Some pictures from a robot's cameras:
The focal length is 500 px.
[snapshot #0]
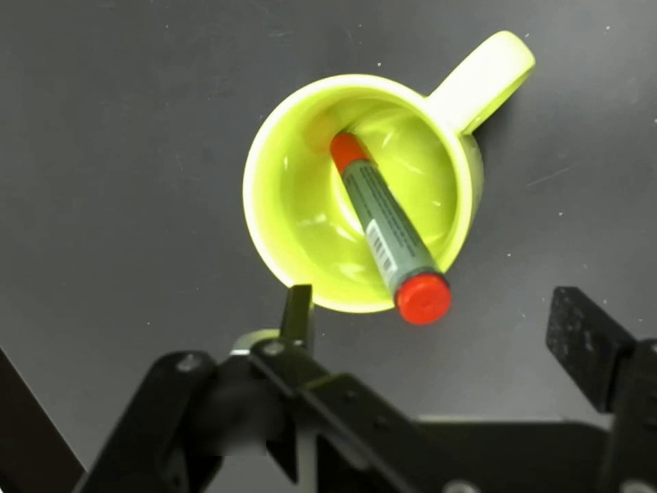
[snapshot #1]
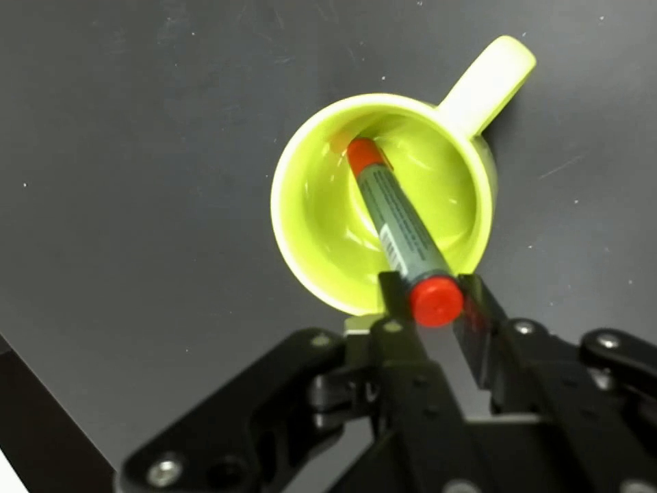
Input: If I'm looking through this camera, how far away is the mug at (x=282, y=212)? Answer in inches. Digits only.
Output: 8.0
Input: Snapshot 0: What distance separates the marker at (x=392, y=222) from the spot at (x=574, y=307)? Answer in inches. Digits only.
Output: 2.5
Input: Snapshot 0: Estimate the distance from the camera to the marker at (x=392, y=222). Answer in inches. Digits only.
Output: 6.9
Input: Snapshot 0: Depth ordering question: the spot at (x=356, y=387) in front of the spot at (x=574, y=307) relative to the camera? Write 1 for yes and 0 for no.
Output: 1
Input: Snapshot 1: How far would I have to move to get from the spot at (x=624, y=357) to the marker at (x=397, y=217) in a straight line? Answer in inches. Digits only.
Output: 3.5
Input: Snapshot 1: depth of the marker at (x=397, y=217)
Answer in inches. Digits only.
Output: 7.2
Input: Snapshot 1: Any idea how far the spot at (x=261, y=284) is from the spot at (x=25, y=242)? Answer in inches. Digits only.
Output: 8.0
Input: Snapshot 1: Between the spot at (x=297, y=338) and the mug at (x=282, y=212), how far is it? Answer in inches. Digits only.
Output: 3.5
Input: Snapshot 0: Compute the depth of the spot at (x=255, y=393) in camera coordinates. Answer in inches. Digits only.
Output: 4.5
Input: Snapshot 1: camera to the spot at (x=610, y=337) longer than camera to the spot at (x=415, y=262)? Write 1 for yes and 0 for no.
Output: 0
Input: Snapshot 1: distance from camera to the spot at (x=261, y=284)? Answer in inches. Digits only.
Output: 13.1
